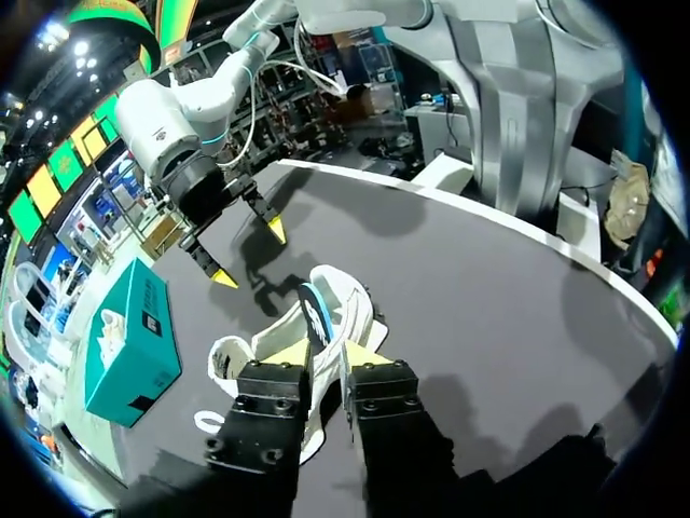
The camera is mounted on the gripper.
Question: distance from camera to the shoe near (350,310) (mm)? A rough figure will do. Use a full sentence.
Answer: The depth at the shoe near (350,310) is 227mm.

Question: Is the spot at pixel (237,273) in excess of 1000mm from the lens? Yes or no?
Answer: No.

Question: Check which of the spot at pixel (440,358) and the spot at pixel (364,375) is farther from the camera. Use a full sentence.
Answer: In terms of distance to the camera, between the spot at pixel (440,358) and the spot at pixel (364,375) the larger belongs to the spot at pixel (440,358).

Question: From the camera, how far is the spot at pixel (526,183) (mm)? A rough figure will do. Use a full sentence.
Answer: Along the camera's viewing axis, the spot at pixel (526,183) is 453mm out.

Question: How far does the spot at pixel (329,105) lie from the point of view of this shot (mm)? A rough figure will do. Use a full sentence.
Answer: In camera coordinates, the spot at pixel (329,105) has a depth of 2269mm.

